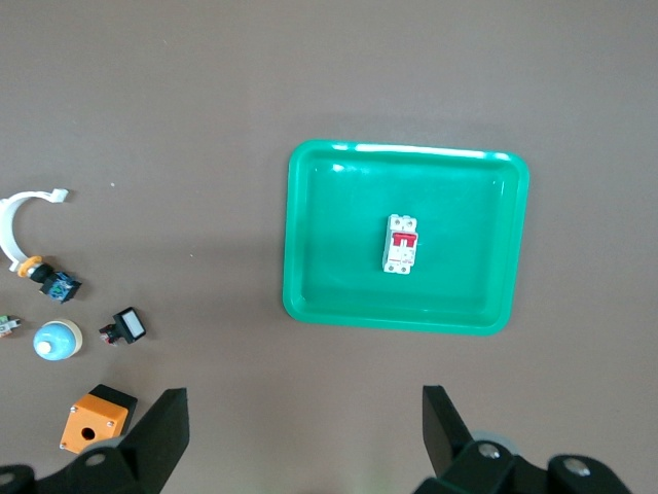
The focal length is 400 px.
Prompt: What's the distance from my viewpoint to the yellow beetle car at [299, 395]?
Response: This photo doesn't show any yellow beetle car.

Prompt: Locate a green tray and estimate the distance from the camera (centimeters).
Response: [308, 298], 61.0 cm

